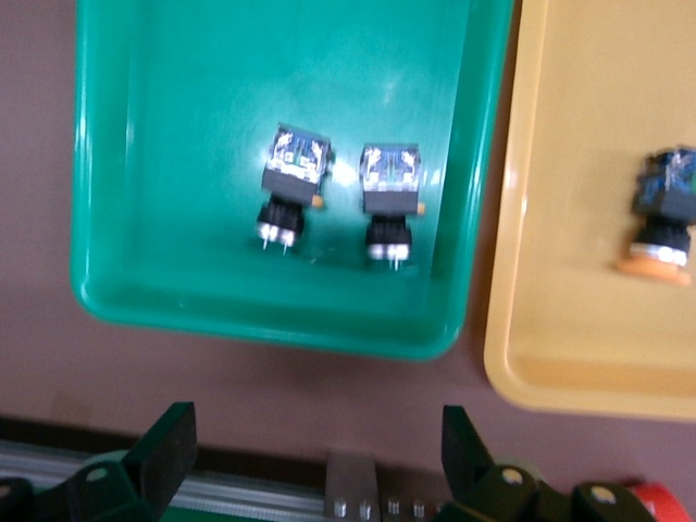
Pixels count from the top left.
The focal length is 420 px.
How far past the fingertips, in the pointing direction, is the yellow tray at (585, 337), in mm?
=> 121 millimetres
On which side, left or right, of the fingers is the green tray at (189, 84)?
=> Left
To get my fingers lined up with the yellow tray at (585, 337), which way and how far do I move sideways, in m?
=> 0.173 metres right
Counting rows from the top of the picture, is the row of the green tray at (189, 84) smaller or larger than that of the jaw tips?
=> Smaller
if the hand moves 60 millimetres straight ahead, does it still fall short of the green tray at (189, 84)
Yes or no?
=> Yes
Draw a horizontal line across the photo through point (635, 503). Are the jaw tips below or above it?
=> Above
